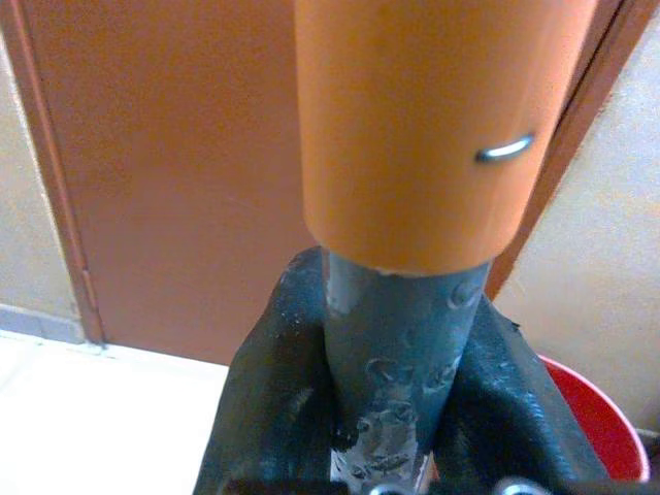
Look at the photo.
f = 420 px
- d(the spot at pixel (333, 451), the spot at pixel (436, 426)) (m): 0.019
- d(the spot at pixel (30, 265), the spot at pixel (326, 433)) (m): 1.018
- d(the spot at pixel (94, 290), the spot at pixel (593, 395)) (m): 1.007
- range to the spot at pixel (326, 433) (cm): 6.7
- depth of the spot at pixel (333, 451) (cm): 7.3
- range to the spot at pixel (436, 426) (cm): 6.8
